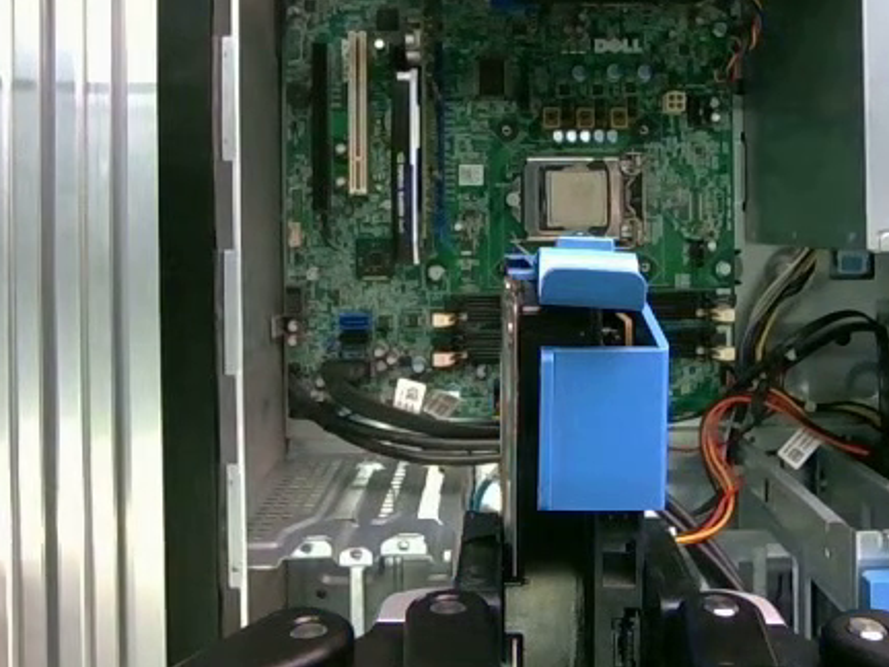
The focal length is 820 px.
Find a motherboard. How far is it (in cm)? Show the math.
Location: (468, 126)
Endpoints: (284, 188), (733, 179)
Size in pixels = sqrt((733 - 284)^2 + (188 - 179)^2) = 449 px
Physical size ≈ 24.4 cm
Distance = focal length * physical size / size in pixels = 820 * 24.4 / 449 = 44.6 cm
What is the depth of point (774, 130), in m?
0.406
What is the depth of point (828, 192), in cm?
34.2
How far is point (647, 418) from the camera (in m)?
0.122
